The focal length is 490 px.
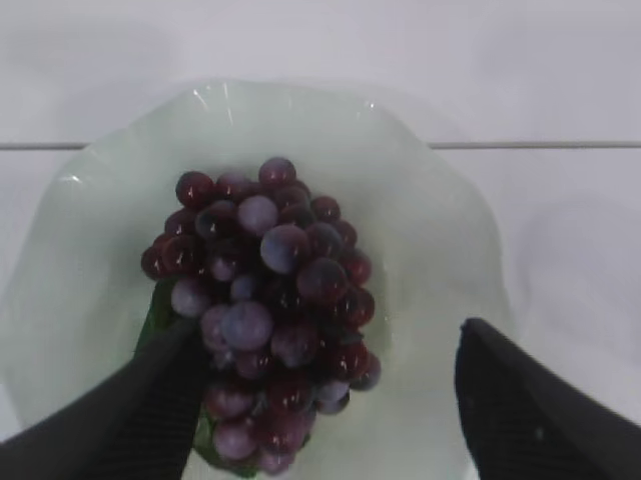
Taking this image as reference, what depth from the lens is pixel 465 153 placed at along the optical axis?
29.1 centimetres

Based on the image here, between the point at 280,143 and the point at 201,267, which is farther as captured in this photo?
the point at 280,143

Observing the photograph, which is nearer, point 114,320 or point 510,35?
point 114,320

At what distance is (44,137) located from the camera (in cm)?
27.9

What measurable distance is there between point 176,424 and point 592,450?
2.96 inches

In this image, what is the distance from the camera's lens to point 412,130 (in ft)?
0.961

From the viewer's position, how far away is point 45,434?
0.236 ft

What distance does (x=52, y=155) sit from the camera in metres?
0.276

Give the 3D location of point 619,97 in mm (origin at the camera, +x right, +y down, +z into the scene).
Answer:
(185, -78, 307)

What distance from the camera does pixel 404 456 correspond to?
0.713 ft

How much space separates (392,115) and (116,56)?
0.547 feet

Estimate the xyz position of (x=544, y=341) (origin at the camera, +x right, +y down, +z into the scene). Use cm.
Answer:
(12.0, 6.3, 26.6)

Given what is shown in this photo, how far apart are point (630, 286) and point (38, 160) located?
1.102ft

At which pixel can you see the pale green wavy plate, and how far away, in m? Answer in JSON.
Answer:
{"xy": [421, 200], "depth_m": 0.242}

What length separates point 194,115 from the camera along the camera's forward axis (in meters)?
0.231

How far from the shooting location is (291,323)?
7.20 inches

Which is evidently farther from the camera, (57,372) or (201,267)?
(57,372)
